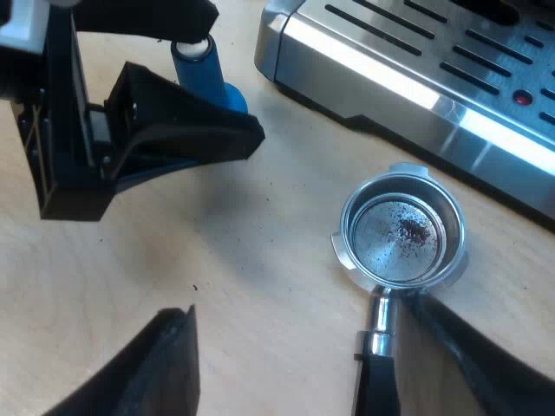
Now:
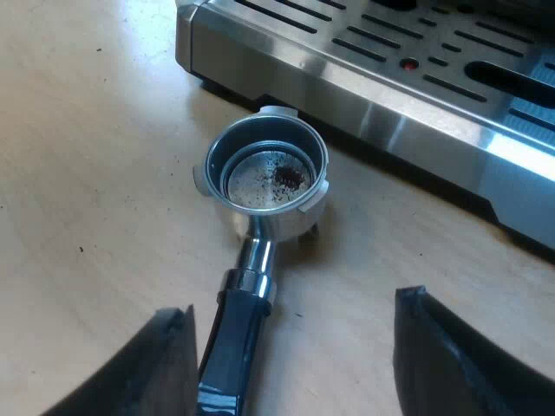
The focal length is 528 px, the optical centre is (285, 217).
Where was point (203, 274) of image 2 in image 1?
[319, 312]
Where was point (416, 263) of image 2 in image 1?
[520, 296]
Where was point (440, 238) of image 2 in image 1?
[541, 270]
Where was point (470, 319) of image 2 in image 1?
out of view
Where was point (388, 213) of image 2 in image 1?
[488, 242]
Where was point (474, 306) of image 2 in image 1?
out of view
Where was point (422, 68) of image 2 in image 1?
[537, 103]
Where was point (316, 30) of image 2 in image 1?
[420, 52]
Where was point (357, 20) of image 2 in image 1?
[460, 37]
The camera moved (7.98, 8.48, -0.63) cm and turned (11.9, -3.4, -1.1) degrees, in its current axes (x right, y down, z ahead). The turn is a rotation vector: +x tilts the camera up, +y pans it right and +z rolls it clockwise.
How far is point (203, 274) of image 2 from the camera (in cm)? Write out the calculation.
In image 1: (319, 312)
Lens distortion: small
With the camera's turn undone = (319, 312) rotated by (-11.9, 3.4, 1.1) degrees = (351, 433)
Disparity in y = 433 - 274 = 159 px
Pixels from centre = 433 - 217 = 216 px
Depth = (focal length · move down - pixels from centre · move ahead) / disparity = (528 · 8.48 - 216 · (-0.63)) / 159 = (4477.44 - (-136.08)) / 159 = 4613.52 / 159 = 29.0 cm
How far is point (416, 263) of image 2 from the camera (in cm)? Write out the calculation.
In image 1: (520, 296)
Lens distortion: small
With the camera's turn undone = (520, 296) rotated by (-11.9, 3.4, 1.1) degrees = (571, 423)
Disparity in y = 423 - 263 = 160 px
Pixels from centre = 423 - 217 = 206 px
Depth = (focal length · move down - pixels from centre · move ahead) / disparity = (528 · 8.48 - 206 · (-0.63)) / 160 = (4477.44 - (-129.78)) / 160 = 4607.22 / 160 = 28.8 cm
